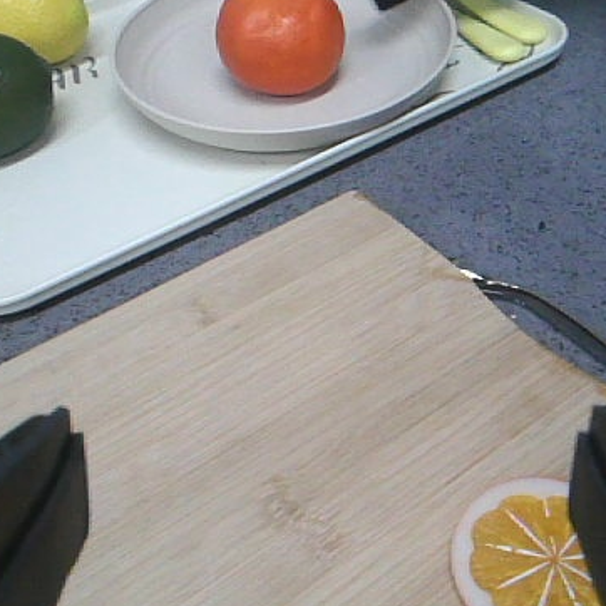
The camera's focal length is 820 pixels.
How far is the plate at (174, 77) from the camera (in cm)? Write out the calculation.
Actual span ~ 19.5 cm
Edges: (114, 56), (449, 56)
Span in pixels = 449 - 114 = 335 px
Depth = focal length * actual span / span in pixels = 820 * 19.5 / 335 = 47.7 cm
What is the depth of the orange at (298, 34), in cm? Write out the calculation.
Actual span ~ 6.9 cm
Edges: (216, 34), (344, 34)
Span in pixels = 344 - 216 = 128 px
Depth = focal length * actual span / span in pixels = 820 * 6.9 / 128 = 44.2 cm
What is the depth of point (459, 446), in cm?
27.9
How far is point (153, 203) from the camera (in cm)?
40.8
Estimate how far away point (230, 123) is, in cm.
45.7
